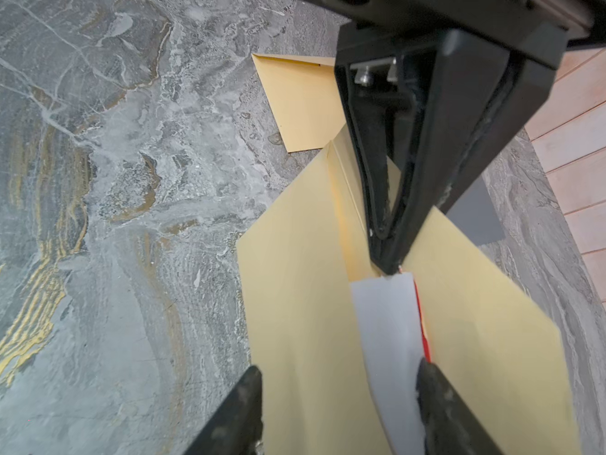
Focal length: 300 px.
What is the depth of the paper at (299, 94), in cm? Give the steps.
Actual span ≈ 10.8 cm
Edges: (292, 55), (310, 149)
Span in pixels = √((310 - 292)² + (149 - 55)²) = 96 px
Distance = focal length · actual span / span in pixels = 300 · 10.8 / 96 = 33.8 cm
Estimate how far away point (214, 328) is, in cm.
21.6
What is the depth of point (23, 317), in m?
0.172
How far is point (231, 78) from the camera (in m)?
0.294
